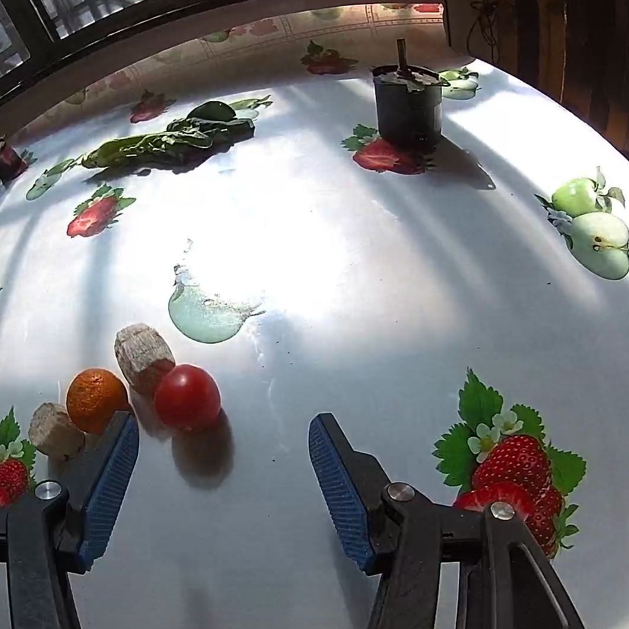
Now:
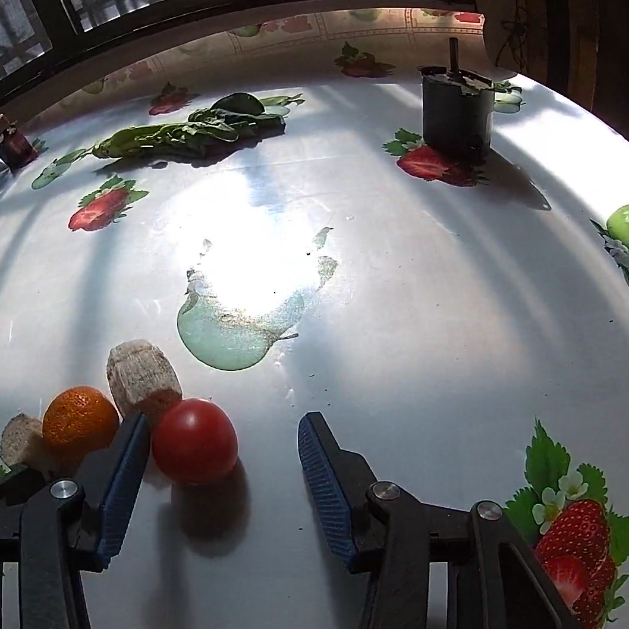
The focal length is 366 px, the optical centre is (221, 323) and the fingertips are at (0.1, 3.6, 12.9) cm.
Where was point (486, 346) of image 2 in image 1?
[422, 311]
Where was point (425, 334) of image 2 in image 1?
[370, 304]
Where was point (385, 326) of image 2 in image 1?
[336, 299]
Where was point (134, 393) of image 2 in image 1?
[138, 364]
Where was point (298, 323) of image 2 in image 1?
[265, 301]
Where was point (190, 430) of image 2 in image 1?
[182, 388]
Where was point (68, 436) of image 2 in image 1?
[88, 406]
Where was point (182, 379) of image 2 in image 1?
[174, 350]
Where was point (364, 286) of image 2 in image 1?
[320, 268]
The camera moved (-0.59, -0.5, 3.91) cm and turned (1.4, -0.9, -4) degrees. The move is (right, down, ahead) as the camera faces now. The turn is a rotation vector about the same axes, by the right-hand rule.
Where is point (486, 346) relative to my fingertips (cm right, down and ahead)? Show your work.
Match in image 1: (422, 311)
Lens distortion: too large to triangulate
Estimated depth ~ 12.4 cm
Right of the camera ~ 11.1 cm
Down from the camera ~ 1.0 cm
From the fingertips = (right, down, depth) - fingertips = (11.1, 1.0, 12.4) - (0.1, 3.6, 12.9) = (11.0, -2.6, -0.5) cm
Between the fingers? no
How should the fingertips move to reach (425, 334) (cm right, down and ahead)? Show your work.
Match in image 1: (370, 304)
Lens distortion: too large to triangulate
Estimated depth ~ 13.7 cm
Right of the camera ~ 8.6 cm
Down from the camera ~ 0.5 cm
From the fingertips = (right, down, depth) - fingertips = (8.6, 0.5, 13.7) - (0.1, 3.6, 12.9) = (8.5, -3.1, 0.8) cm
Between the fingers? no
